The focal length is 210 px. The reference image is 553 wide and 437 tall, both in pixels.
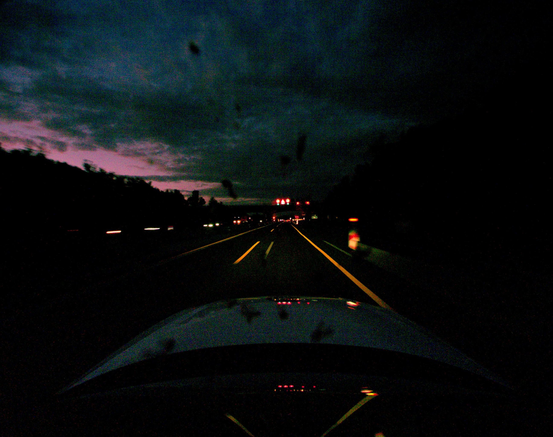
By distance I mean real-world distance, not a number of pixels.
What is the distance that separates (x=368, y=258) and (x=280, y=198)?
228 ft

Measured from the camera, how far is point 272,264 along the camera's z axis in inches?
272

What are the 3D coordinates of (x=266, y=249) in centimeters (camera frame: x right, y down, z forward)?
(-72, 163, 1053)

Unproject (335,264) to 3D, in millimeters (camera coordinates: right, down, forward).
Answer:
(1804, 1531, 6831)

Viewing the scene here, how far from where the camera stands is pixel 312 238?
15.5 m

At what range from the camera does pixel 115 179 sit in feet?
171

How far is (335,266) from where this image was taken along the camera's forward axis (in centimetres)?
653

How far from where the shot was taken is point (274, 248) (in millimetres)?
10605

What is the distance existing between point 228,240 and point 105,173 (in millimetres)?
50308

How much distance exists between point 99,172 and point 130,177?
6.18 meters

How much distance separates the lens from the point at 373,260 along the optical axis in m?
6.65

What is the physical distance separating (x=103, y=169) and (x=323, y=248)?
58908 mm

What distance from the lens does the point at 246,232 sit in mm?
24931

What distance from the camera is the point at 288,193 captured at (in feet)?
248

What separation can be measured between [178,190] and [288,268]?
8303 cm

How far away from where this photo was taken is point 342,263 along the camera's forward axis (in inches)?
273

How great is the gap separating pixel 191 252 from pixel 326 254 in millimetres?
6280

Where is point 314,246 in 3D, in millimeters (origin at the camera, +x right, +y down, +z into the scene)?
(1843, 1549, 11234)
